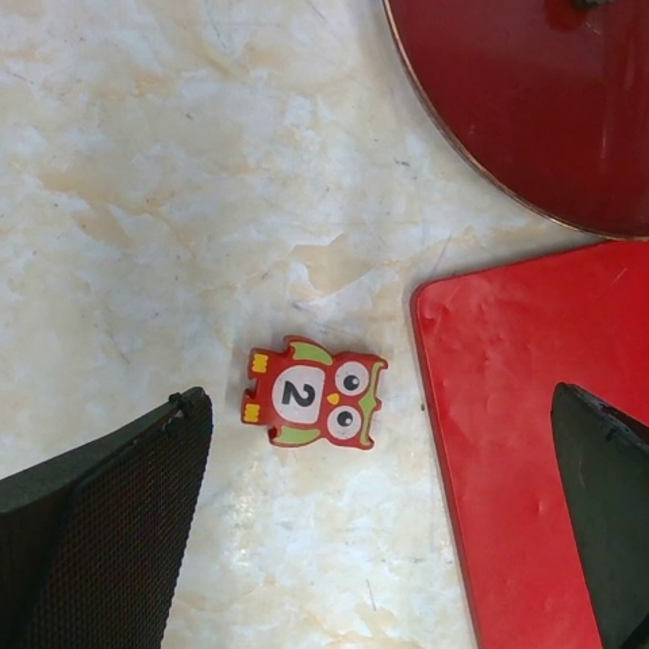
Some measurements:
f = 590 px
On a centred gripper, which side is a bumper pad against the plate at (609,122) least needed, left or right? Left.
Is it false that the plate at (609,122) sits right of the photo's centre? No.
